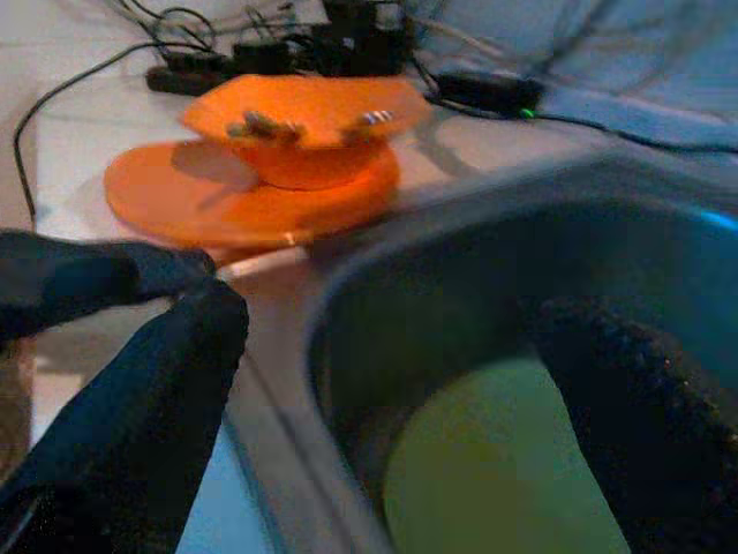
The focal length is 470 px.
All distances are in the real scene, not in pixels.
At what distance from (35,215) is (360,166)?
0.936 feet

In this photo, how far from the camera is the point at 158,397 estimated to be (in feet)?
0.211

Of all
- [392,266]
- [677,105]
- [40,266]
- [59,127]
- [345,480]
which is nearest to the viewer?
[40,266]

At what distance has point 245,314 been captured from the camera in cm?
10.1

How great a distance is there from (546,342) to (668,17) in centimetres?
47.0

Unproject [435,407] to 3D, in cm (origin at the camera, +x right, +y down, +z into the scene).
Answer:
(5.4, 12.2, 40.0)

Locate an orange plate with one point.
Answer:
(173,196)

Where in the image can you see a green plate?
[496,463]

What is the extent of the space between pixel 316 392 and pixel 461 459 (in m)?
0.184

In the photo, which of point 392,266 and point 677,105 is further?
point 677,105

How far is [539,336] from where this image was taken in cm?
9.6

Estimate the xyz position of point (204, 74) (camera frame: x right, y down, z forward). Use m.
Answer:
(-0.237, -0.272, 0.647)

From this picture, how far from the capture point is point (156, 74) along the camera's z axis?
26.36 inches

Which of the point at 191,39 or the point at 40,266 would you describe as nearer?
the point at 40,266

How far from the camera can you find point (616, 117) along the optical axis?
1.621ft

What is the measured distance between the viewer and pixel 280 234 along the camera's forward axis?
0.314 meters

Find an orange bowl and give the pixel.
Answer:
[305,133]

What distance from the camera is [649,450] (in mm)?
68

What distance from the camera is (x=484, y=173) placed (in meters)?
0.425

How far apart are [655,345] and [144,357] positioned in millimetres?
77
